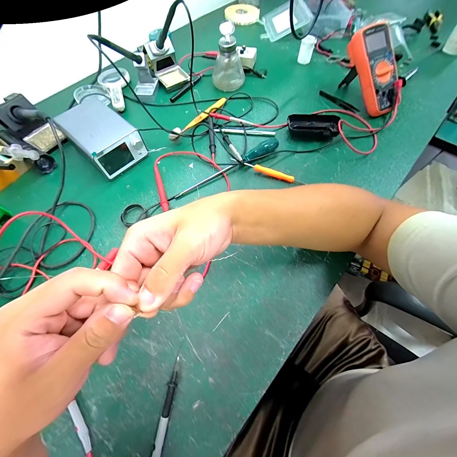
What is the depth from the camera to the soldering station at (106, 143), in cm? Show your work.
Edges: (75, 105), (134, 165)
True span across the view ≈ 16.8 cm
Span in the image = √((134 − 75)² + (165 − 105)²) = 84 px
Focal length ≈ 220 px
Distance from the camera = focal length × true span ÷ span in the image = 220 × 16.8 ÷ 84 = 44.0 cm
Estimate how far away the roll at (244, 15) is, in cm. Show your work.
Edges: (224, 14), (259, 14)
True span across the view ≈ 12.0 cm
Span in the image = 259 − 224 = 35 px
Distance from the camera = focal length × true span ÷ span in the image = 220 × 12.0 ÷ 35 = 75.4 cm
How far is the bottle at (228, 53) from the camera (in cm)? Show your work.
Edges: (220, 23), (234, 90)
True span across the view ≈ 16.5 cm
Span in the image = √((234 − 220)² + (90 − 23)²) = 68 px
Distance from the camera = focal length × true span ÷ span in the image = 220 × 16.5 ÷ 68 = 53.4 cm
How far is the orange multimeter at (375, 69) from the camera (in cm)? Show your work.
Edges: (366, 26), (383, 115)
True span across the view ≈ 19.8 cm
Span in the image = √((383 − 366)² + (115 − 26)²) = 91 px
Distance from the camera = focal length × true span ÷ span in the image = 220 × 19.8 ÷ 91 = 47.9 cm
